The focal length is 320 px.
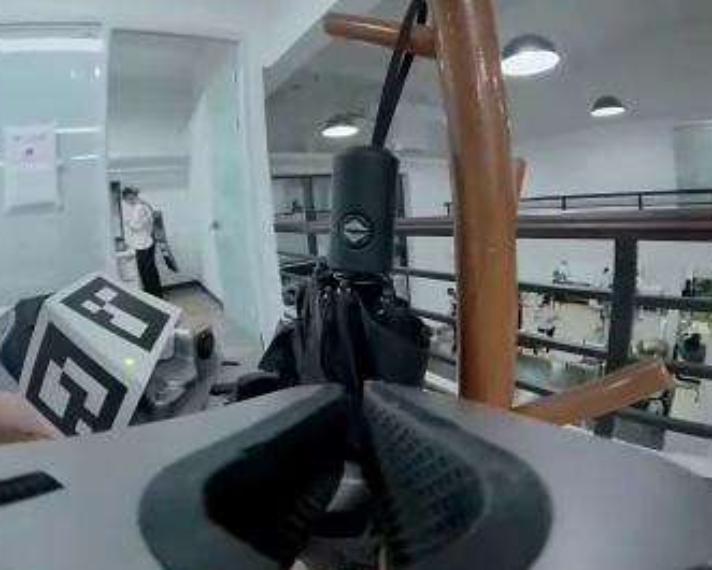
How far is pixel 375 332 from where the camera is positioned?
0.15m

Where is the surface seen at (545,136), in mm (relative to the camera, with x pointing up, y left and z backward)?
(2537, -3440, -4929)

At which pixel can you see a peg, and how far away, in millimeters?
(377, 31), 158 millimeters

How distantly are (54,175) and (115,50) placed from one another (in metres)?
1.07

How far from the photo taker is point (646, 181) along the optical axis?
12.850ft

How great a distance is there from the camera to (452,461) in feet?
0.24

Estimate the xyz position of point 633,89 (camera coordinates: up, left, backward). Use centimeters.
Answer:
(273.8, -427.2, -343.5)

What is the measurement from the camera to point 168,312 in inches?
8.01

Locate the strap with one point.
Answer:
(401,80)

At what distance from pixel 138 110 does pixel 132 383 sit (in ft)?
15.27

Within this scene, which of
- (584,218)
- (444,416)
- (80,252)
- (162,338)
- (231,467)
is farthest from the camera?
(80,252)

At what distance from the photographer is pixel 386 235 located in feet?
0.49

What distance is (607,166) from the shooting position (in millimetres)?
4292

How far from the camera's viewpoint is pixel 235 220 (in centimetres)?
250.4

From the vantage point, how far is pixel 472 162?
13.6 cm

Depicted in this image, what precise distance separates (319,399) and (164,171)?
484.1cm

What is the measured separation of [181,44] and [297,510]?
2.72 m

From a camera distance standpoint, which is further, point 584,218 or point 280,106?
point 280,106

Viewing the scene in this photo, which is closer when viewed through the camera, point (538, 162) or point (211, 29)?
point (211, 29)
